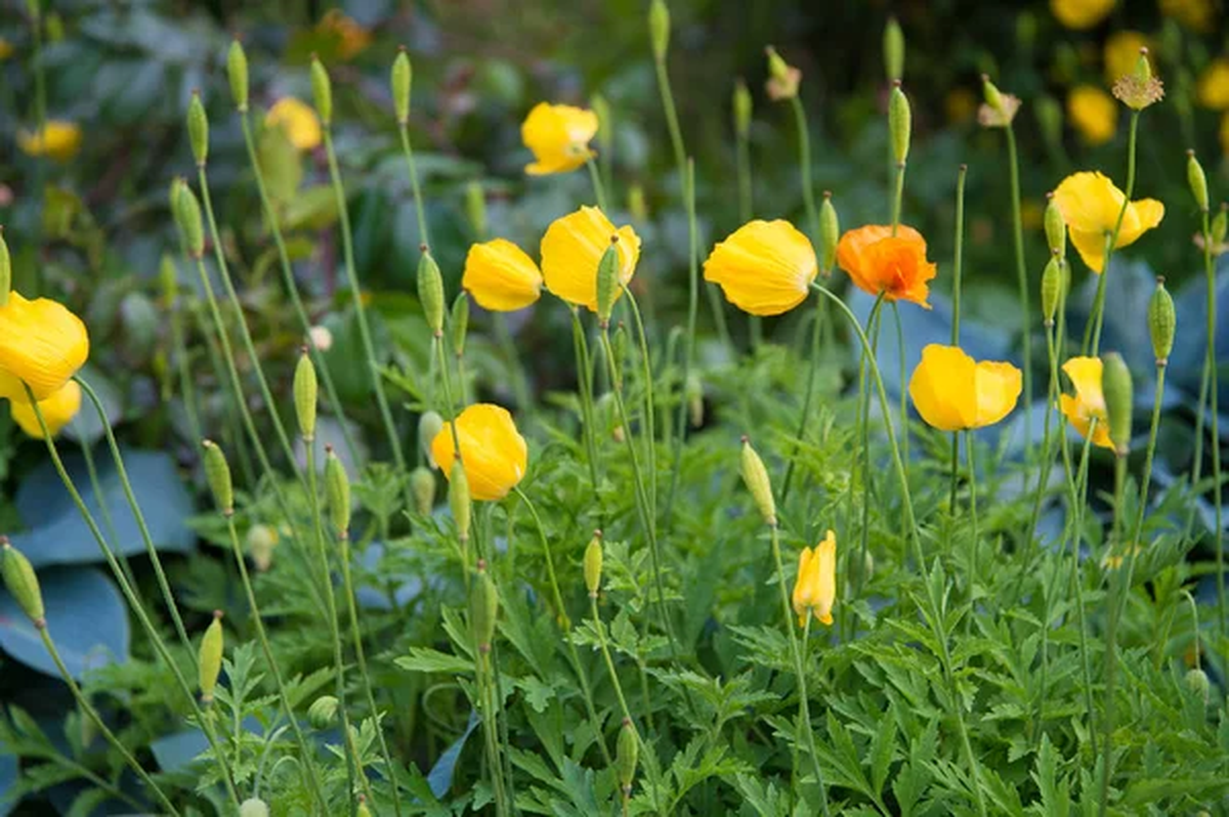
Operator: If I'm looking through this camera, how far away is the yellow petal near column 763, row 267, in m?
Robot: 0.816 metres.
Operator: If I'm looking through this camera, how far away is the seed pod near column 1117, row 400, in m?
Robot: 0.690 metres.
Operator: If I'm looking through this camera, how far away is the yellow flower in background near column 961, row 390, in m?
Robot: 0.790 metres.
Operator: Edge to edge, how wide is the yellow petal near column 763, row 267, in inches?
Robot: 1.7 inches.
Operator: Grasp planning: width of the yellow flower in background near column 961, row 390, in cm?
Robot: 4.0 centimetres.
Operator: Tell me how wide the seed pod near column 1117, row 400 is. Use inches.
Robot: 0.3 inches.
